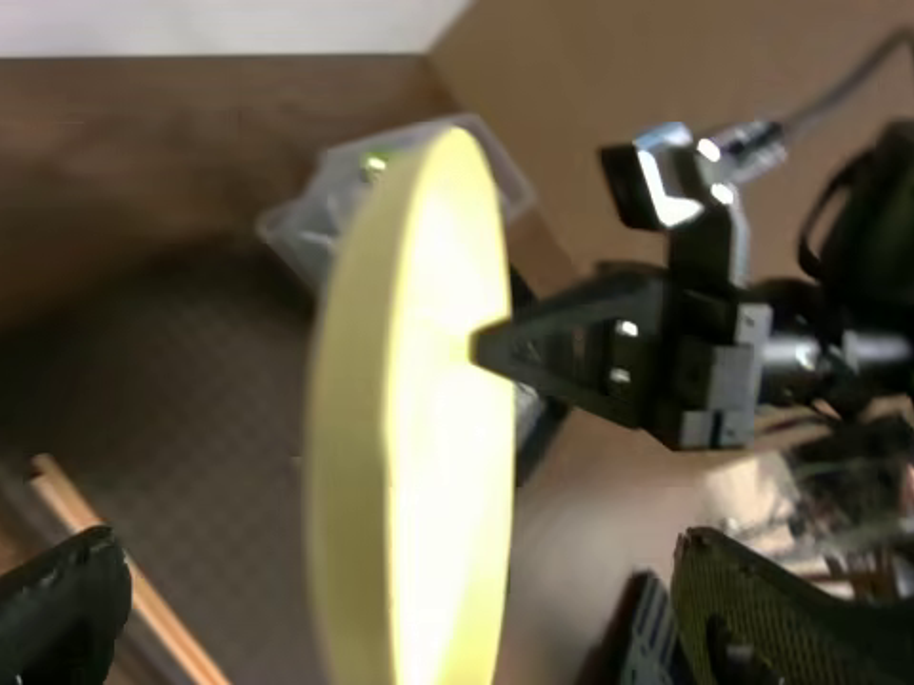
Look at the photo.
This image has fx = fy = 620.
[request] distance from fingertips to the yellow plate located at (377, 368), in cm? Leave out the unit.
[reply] 4.6
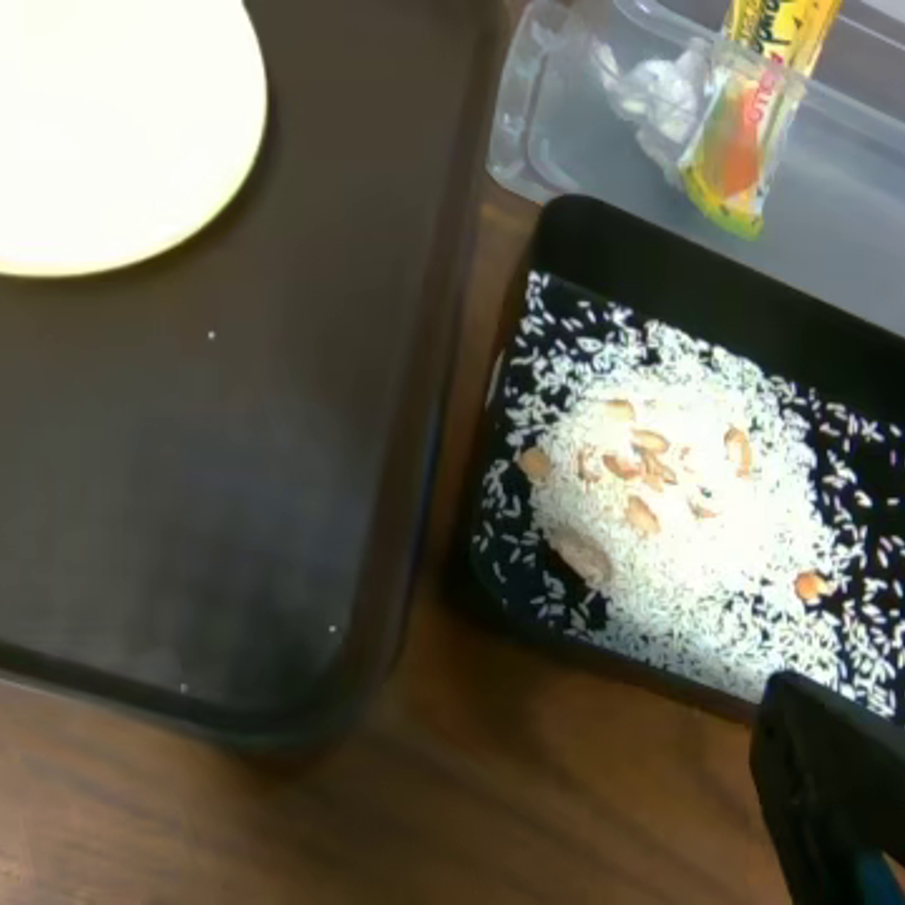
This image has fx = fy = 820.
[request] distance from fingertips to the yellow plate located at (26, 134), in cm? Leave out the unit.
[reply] 30.3
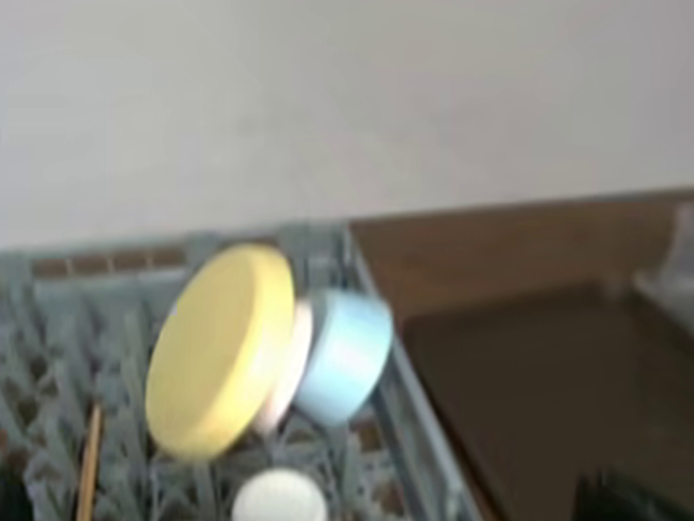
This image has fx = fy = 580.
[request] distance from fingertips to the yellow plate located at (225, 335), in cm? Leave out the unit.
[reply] 32.8
